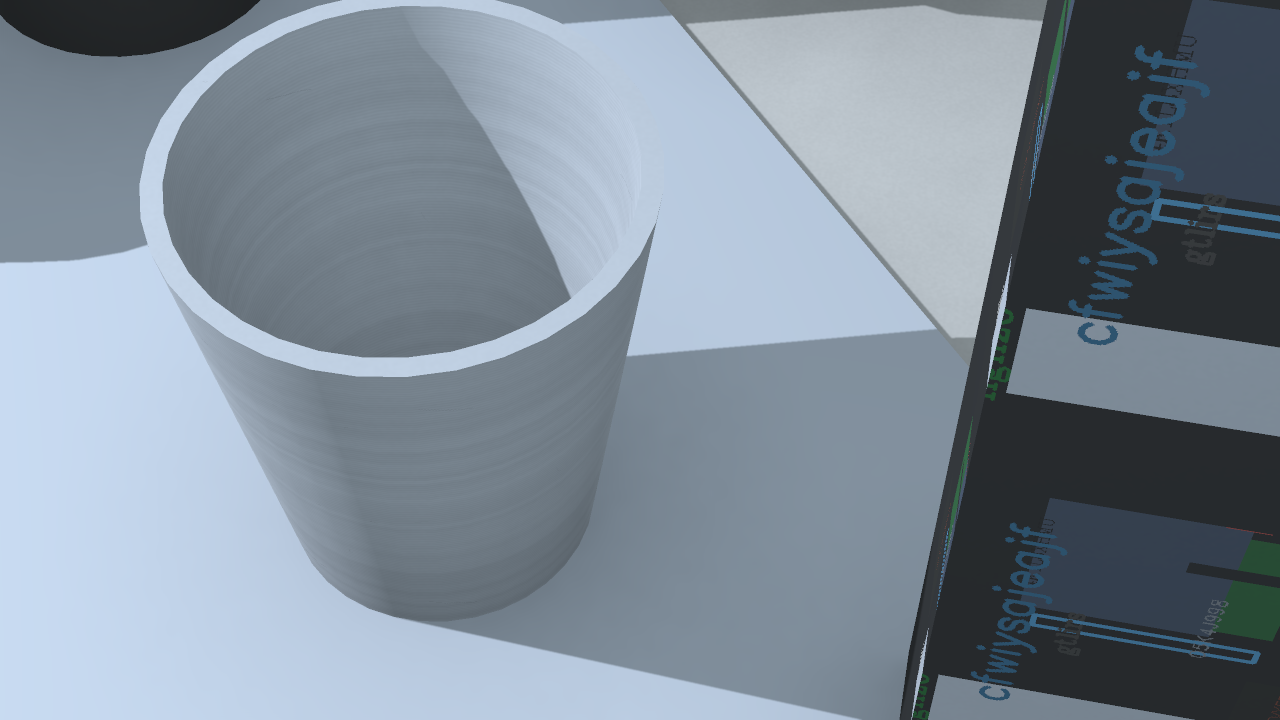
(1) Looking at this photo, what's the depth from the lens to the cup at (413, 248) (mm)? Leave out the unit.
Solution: 325
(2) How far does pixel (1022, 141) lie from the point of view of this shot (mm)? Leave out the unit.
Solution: 215
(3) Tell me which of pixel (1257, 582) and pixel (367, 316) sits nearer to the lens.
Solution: pixel (1257, 582)
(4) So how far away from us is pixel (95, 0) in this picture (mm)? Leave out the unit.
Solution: 384
